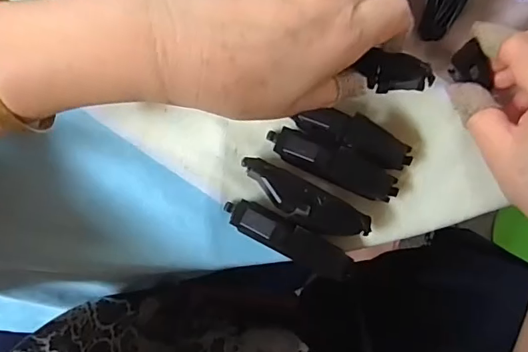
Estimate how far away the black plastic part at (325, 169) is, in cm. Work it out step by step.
Opposite edges: (269, 138), (397, 192)
Physical size ≈ 8.1 cm
Apparent size = √((397 - 269)² + (192 - 138)²) = 139 px
Focal length ≈ 480 px
Distance from the camera = focal length · physical size / apparent size = 480 · 8.1 / 139 = 28.0 cm
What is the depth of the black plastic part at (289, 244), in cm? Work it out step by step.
Opposite edges: (233, 206), (348, 272)
Physical size ≈ 7.5 cm
Apparent size = √((348 - 233)² + (272 - 206)²) = 133 px
Distance from the camera = focal length · physical size / apparent size = 480 · 7.5 / 133 = 27.1 cm
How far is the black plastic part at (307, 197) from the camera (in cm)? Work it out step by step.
Opposite edges: (243, 163), (369, 233)
Physical size ≈ 8.2 cm
Apparent size = √((369 - 243)² + (233 - 163)²) = 144 px
Distance from the camera = focal length · physical size / apparent size = 480 · 8.2 / 144 = 27.3 cm
